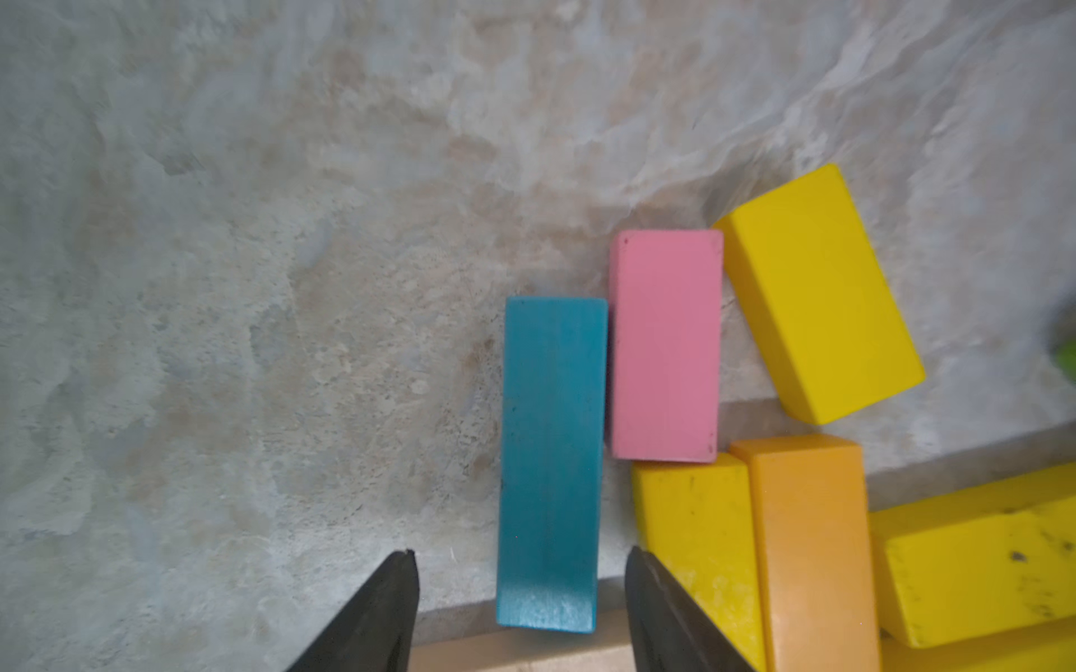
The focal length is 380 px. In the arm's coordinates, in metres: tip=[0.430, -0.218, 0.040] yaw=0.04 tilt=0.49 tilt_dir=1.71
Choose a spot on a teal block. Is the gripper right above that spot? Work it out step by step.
Teal block: at (551, 465)
Going straight down, the gripper lands at: (525, 544)
Error right in the image: about 0.008 m
Error up in the image: about 0.022 m
Image right, in the arm's axes = (cos(yaw), sin(yaw)) = (cos(0.04), sin(0.04)) = (0.999, 0.040)
Image up, in the arm's axes = (-sin(yaw), cos(yaw)) = (-0.040, 0.999)
Move = error right * image right + error up * image up = 0.008 * (0.999, 0.040) + 0.022 * (-0.040, 0.999) = (0.007, 0.022) m
Goal = tip + move = (0.430, -0.218) + (0.007, 0.022) = (0.437, -0.196) m
Distance to move = sqrt(0.007^2 + 0.022^2) = 0.023 m
Lined up (within 0.02 m)? 0.023 >= 0.02, so no
